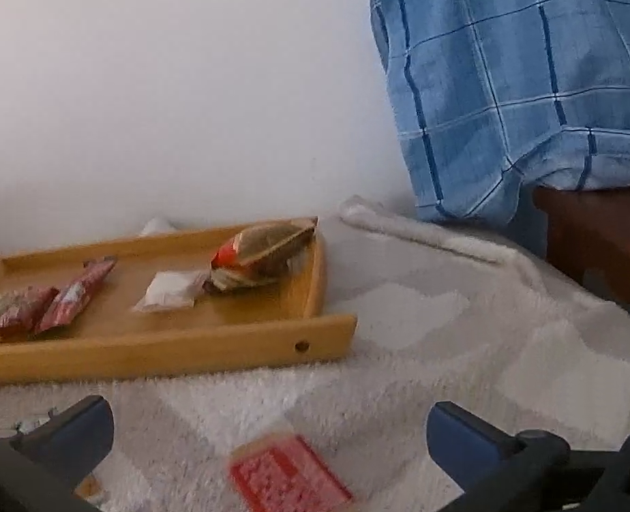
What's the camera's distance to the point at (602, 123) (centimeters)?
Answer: 49.2 cm
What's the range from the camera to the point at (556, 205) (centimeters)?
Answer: 53.3 cm
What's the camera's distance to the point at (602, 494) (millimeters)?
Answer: 63 mm
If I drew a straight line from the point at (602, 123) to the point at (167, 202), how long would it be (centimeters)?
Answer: 57.0 cm
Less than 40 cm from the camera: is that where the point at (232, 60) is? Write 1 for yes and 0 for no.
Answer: 0
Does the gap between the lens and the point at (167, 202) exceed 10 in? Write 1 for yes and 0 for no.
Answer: 1
